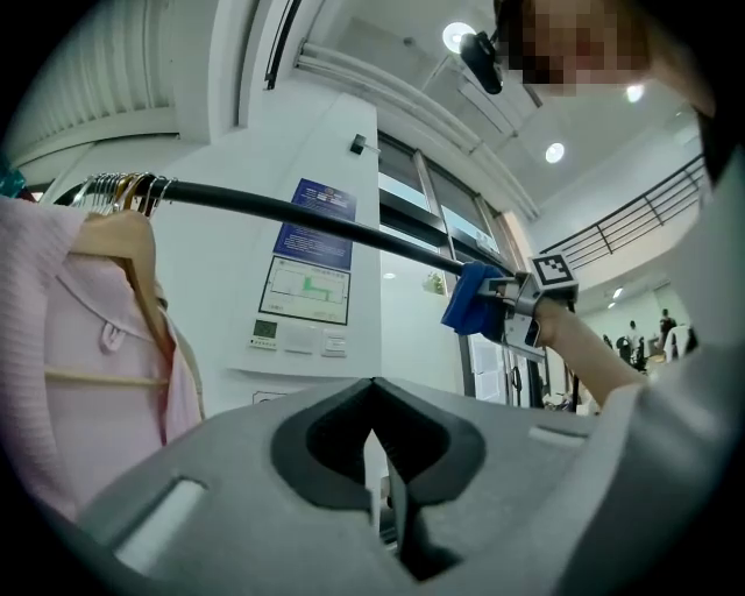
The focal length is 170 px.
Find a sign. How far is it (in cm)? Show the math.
Pixel: (298, 290)
Edges: (266, 283), (347, 297)
Size in the image = √((347 - 266)² + (297 - 283)²) = 82 px
Actual size ≈ 28.8 cm
Distance = focal length × actual size / size in the image = 170 × 28.8 / 82 = 59.7 cm
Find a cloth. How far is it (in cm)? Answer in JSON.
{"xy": [469, 313], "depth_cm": 27.1}
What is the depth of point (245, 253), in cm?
52.3
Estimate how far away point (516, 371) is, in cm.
162.1
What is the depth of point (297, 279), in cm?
58.1
